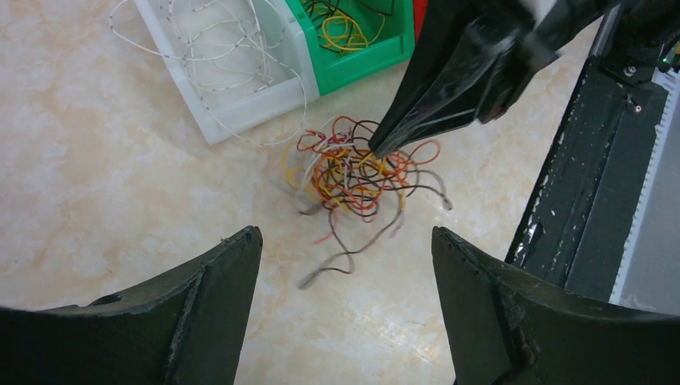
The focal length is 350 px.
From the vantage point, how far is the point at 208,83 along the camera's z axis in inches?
14.38

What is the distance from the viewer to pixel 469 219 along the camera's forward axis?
0.38 metres

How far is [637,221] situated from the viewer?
0.41m

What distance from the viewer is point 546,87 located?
439 millimetres

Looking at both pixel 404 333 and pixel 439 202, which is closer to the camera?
pixel 404 333

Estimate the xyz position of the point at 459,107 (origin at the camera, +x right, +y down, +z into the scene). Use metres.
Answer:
(0.081, -0.060, 0.244)

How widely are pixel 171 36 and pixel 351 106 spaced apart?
0.19 meters

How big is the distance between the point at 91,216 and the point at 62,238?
29mm

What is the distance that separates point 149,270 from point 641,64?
2.086 ft

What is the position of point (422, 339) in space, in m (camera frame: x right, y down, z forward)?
(0.076, 0.146, 0.342)

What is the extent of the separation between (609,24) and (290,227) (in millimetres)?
518

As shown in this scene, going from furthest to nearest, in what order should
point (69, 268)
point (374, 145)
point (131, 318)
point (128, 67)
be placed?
1. point (128, 67)
2. point (69, 268)
3. point (374, 145)
4. point (131, 318)

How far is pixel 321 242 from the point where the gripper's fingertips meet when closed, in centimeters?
20.4

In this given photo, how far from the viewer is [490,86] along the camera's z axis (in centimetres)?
21.2

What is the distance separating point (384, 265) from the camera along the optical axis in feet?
1.16

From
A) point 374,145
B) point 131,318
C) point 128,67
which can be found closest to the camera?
point 131,318

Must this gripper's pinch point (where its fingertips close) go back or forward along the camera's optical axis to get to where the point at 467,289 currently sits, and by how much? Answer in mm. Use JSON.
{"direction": "back", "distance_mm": 44}

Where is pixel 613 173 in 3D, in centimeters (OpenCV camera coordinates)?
(32.8, -2.3, 41.9)

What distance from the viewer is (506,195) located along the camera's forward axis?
0.40 metres

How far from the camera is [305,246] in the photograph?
1.134ft

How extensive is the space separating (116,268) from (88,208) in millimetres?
63

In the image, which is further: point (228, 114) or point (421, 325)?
point (421, 325)

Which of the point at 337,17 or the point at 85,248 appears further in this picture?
the point at 337,17

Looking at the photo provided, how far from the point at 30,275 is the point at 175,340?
331mm

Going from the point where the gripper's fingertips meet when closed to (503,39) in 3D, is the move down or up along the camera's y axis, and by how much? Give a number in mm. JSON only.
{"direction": "up", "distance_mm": 96}

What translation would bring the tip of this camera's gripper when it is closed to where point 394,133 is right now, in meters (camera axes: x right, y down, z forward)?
(0.035, -0.062, 0.100)

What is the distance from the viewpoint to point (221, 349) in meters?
0.10
